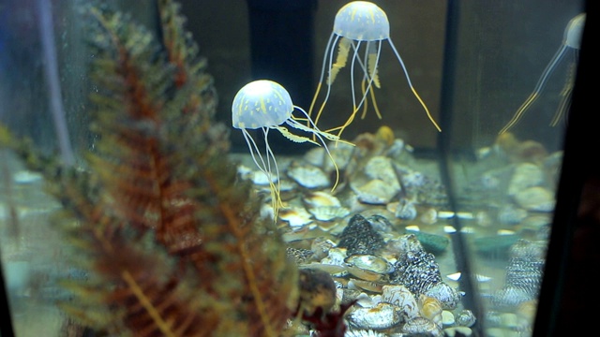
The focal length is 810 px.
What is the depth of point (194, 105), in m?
0.48
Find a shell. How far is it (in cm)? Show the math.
Pixel: (376, 316)
Opposite edges: (348, 319), (401, 314)
Apparent size = sqrt((401 - 348)**2 + (319 - 314)**2) = 53 px
True size ~ 4.2 cm
Distance from the camera = focal length * true size / apparent size = 810 * 4.2 / 53 = 64.2 cm
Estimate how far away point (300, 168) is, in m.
0.93
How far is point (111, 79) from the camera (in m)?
0.45
